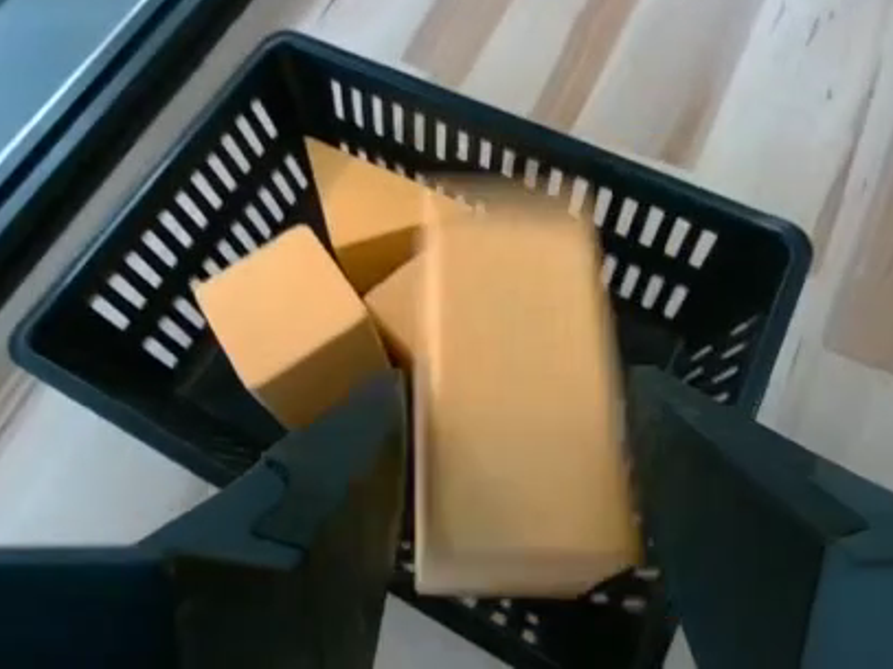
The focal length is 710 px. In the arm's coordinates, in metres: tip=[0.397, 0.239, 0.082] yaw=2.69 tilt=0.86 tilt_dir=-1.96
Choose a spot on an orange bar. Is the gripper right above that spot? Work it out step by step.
Orange bar: at (507, 406)
Spot straight below the gripper: (525, 405)
Offset right in the picture ≈ -0.003 m
Offset up in the picture ≈ 0.000 m
Picture right, in the arm's axes = (cos(yaw), sin(yaw)) = (cos(2.69), sin(2.69)) = (-0.900, 0.436)
Picture up, in the arm's axes = (-sin(yaw), cos(yaw)) = (-0.436, -0.900)
Move = offset right × picture right + offset up × picture up = -0.003 × (-0.900, 0.436) + 0.000 × (-0.436, -0.900) = (0.003, -0.001) m
Goal = tip + move = (0.397, 0.239) + (0.003, -0.001) = (0.400, 0.238) m
Length of the move = √(0.003² + (-0.001)²) = 0.003 m
Lined up (within 0.02 m)? 0.003 < 0.02, so yes
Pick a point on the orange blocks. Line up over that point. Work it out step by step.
Orange blocks: at (286, 310)
Spot straight below the gripper: (525, 405)
Offset right in the picture ≈ -0.050 m
Offset up in the picture ≈ 0.032 m
Picture right, in the arm's axes = (cos(yaw), sin(yaw)) = (cos(2.69), sin(2.69)) = (-0.900, 0.436)
Picture up, in the arm's axes = (-sin(yaw), cos(yaw)) = (-0.436, -0.900)
Move = offset right × picture right + offset up × picture up = -0.050 × (-0.900, 0.436) + 0.032 × (-0.436, -0.900) = (0.031, -0.051) m
Goal = tip + move = (0.397, 0.239) + (0.031, -0.051) = (0.428, 0.188) m
Length of the move = √(0.031² + (-0.051)²) = 0.060 m
Lined up to begin with (within 0.02 m)? 0.060 ≥ 0.02, so no
